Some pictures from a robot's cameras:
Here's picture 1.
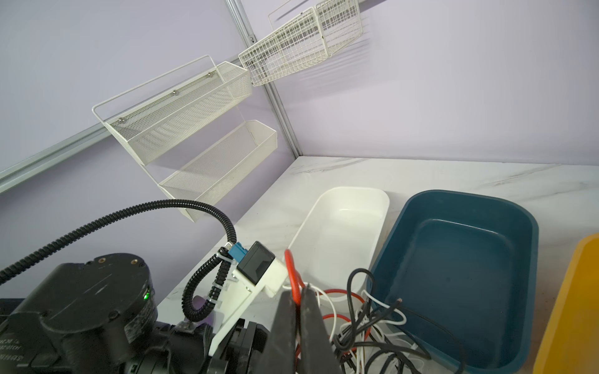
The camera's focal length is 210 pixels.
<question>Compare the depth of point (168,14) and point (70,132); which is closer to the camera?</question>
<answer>point (70,132)</answer>
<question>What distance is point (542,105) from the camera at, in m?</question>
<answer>0.387</answer>
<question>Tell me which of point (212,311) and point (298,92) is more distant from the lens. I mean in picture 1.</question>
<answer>point (298,92)</answer>
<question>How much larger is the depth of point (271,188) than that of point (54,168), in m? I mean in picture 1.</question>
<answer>0.339</answer>
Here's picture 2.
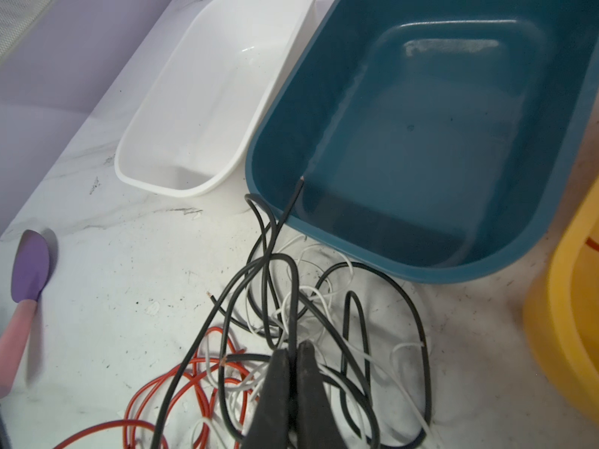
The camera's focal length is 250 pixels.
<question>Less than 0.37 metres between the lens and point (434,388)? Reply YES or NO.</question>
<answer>YES</answer>
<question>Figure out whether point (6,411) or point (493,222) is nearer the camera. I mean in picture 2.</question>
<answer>point (493,222)</answer>
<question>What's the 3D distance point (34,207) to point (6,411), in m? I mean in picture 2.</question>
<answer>0.293</answer>
